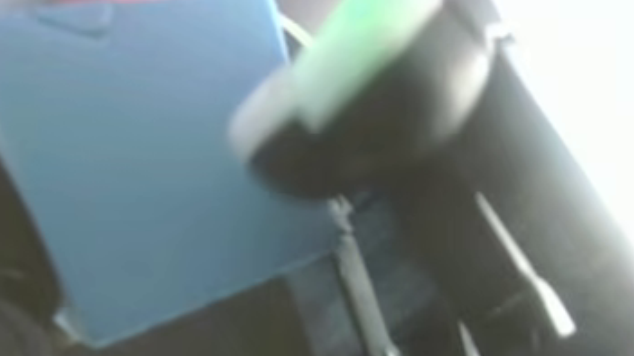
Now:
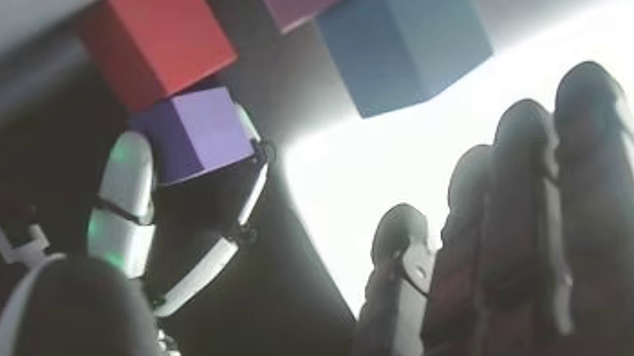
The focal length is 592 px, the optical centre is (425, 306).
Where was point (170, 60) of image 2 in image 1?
out of view
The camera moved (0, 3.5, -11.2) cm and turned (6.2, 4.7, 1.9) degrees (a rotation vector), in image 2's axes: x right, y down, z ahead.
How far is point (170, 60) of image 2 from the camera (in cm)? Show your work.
Same point in image 1: out of view, so can't triangulate
Estimated depth ~ 37.2 cm
